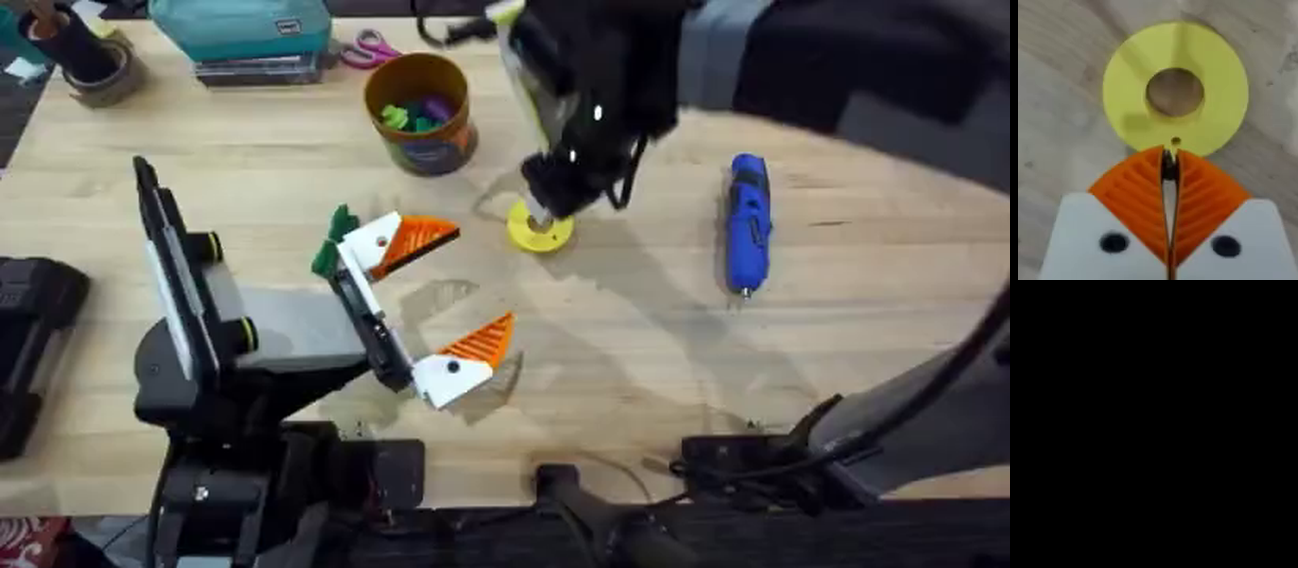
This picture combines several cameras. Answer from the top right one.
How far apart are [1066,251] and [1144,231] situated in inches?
1.30

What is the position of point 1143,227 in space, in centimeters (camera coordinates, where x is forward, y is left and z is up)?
(15.7, 0.6, -3.5)

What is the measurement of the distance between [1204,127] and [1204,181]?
0.233 ft

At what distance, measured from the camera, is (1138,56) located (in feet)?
0.725

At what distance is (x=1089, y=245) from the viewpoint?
0.458ft

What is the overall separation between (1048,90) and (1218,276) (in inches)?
6.76

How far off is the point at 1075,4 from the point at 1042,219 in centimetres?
16.2

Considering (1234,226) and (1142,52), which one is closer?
(1234,226)

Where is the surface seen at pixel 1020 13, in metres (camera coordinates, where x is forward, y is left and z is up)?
(0.228, 0.081, 0.075)

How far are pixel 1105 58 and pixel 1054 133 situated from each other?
0.064 meters

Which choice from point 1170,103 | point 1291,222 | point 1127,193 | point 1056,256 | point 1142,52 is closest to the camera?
point 1056,256

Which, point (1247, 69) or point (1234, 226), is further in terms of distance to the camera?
point (1247, 69)

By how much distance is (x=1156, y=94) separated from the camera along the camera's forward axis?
0.802ft

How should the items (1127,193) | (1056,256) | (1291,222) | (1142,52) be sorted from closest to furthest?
(1056,256), (1127,193), (1142,52), (1291,222)

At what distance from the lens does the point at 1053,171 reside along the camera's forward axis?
0.277 meters

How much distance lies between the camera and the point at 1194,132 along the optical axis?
24.0 centimetres

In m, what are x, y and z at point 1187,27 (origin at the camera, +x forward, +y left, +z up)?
(0.212, -0.016, 0.062)

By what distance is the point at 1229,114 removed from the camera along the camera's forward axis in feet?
0.767

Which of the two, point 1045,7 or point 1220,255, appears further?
point 1045,7

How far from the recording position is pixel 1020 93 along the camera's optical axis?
0.825ft

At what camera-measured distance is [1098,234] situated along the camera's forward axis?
0.145m

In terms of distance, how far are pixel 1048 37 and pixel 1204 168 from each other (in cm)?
12.8

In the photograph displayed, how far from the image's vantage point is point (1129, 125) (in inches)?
9.47
